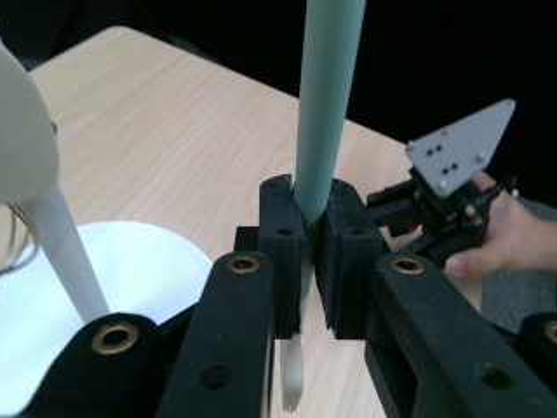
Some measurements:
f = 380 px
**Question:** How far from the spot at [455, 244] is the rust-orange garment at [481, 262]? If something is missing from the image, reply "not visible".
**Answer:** not visible

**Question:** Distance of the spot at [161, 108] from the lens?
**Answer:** Roughly 48.3 centimetres.

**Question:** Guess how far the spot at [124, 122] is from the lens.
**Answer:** Estimated at 45.5 centimetres.

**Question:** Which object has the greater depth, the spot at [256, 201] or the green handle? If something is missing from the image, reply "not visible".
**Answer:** The spot at [256, 201].

